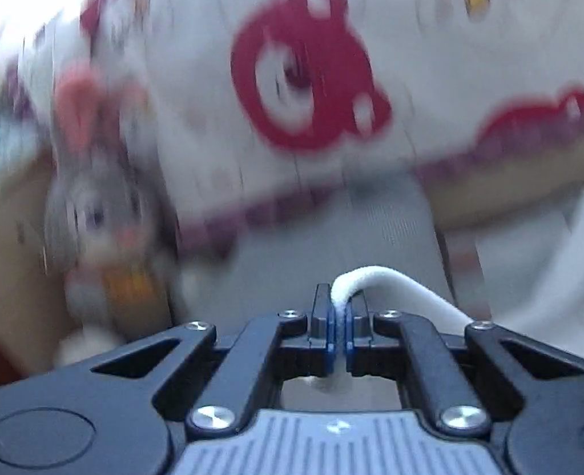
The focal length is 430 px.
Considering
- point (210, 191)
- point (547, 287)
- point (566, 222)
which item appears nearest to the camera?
point (547, 287)

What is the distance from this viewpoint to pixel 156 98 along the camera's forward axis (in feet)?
1.856

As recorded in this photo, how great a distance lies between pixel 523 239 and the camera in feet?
1.661

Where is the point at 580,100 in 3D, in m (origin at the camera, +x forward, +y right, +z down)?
(0.456, 0.381, -0.177)

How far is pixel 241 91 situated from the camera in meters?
0.555

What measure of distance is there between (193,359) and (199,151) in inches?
20.88

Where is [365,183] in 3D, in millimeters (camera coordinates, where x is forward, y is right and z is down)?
(494, 85, -62)

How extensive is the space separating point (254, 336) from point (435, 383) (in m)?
0.042

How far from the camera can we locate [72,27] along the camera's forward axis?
0.578m

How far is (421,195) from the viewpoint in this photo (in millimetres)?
453

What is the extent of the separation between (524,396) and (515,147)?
53.4cm

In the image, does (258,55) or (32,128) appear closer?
(258,55)

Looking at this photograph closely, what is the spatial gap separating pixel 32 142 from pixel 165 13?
30.2 cm

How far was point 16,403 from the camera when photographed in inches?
2.47

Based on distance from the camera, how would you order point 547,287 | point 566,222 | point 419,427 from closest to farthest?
point 419,427
point 547,287
point 566,222

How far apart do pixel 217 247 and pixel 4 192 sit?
1.166 feet

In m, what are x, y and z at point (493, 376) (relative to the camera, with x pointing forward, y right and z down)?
(0.078, 0.040, 0.029)

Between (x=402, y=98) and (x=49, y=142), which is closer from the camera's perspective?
(x=402, y=98)

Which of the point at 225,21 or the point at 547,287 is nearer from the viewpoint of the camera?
the point at 547,287

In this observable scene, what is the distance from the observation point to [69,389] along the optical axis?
2.73 inches

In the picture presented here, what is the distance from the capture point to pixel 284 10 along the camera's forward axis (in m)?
0.495

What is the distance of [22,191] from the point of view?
58.2 centimetres

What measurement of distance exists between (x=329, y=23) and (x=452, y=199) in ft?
0.965
